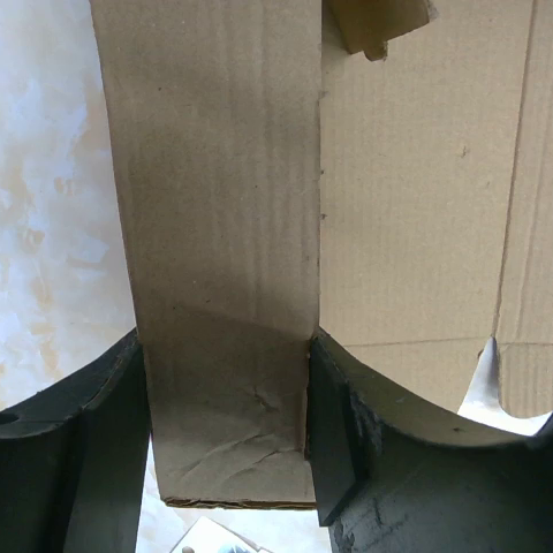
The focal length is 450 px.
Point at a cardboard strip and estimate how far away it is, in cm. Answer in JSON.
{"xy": [213, 81], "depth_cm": 9.9}
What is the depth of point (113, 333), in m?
0.22
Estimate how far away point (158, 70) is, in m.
0.10
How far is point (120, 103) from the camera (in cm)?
10.1
